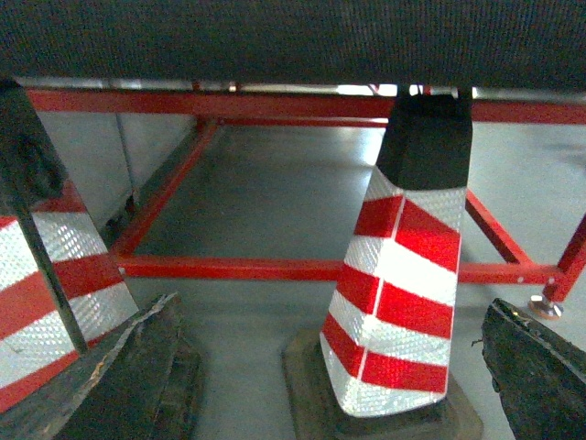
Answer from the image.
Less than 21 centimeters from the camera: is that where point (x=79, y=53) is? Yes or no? Yes
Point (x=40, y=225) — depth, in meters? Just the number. 0.441
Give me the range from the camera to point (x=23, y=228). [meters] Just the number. 0.414
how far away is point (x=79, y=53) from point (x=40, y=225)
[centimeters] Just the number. 39.2
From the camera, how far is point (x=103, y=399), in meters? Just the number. 0.067
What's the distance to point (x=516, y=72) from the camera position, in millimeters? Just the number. 131
